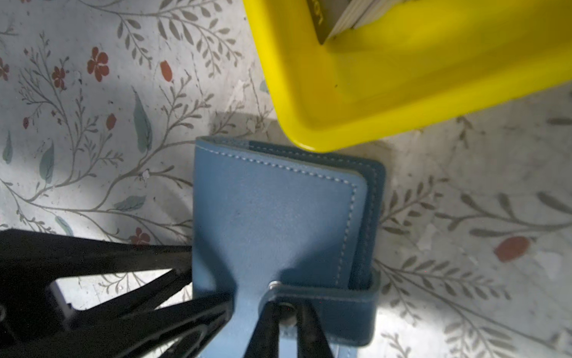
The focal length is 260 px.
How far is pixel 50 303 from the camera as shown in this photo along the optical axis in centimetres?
10.0

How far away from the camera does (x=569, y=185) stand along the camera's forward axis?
0.078 meters

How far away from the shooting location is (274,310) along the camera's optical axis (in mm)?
89

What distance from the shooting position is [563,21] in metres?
0.070

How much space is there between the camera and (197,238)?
4.46 inches

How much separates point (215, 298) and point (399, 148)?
0.299 ft

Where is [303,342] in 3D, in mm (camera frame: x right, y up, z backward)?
(5, -44, -76)

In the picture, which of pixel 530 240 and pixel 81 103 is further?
pixel 81 103

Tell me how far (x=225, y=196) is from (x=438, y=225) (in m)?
0.082

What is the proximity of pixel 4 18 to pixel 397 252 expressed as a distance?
0.261 m

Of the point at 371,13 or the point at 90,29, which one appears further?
the point at 90,29

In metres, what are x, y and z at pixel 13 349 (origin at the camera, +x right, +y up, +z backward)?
(-0.076, -0.044, -0.074)

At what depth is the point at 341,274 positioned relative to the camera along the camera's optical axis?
3.64 inches

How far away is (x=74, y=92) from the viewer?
152 millimetres

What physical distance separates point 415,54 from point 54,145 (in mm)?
214

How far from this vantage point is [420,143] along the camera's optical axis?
0.091 metres

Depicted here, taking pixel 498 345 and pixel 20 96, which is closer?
pixel 498 345
